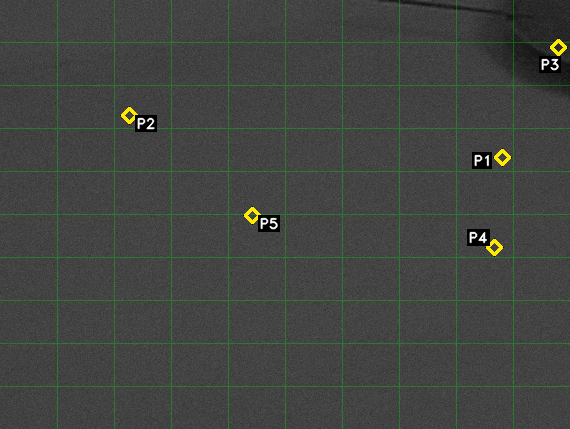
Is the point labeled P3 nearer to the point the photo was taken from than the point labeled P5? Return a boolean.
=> False
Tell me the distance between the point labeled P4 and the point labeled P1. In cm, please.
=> Around 8.0 centimetres.
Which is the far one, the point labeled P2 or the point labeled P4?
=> The point labeled P2 is deeper.
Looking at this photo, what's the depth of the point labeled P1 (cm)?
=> Roughly 51.9 centimetres.
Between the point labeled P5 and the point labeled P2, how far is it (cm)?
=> Looks like 12.9 centimetres.
